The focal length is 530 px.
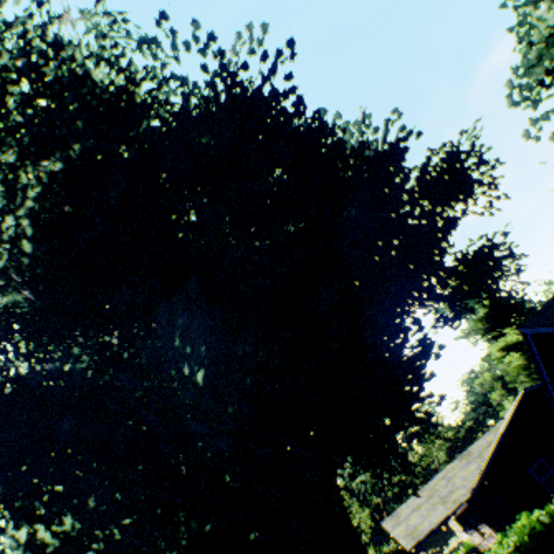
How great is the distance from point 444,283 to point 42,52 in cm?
1776

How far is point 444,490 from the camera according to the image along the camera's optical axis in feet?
97.1

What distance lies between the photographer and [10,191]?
43.9 ft

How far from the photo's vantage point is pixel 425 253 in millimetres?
22000

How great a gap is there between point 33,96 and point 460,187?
1663 cm

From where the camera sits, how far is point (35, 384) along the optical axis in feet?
29.1

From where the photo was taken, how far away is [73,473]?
7.76 meters

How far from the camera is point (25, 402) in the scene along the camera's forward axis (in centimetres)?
965

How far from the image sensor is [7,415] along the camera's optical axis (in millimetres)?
9834

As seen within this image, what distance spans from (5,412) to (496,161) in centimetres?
1837

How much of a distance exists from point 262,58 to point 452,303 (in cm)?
1315

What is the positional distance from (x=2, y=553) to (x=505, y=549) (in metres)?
20.8

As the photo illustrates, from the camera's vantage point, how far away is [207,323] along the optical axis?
1145cm

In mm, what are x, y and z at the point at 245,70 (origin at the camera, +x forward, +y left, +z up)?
(18200, 1011, 6662)

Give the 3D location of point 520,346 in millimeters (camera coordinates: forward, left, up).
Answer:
(41811, -19539, -5737)

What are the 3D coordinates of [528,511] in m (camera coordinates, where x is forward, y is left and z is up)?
(26.20, -13.10, -12.28)

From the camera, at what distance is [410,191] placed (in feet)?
80.0
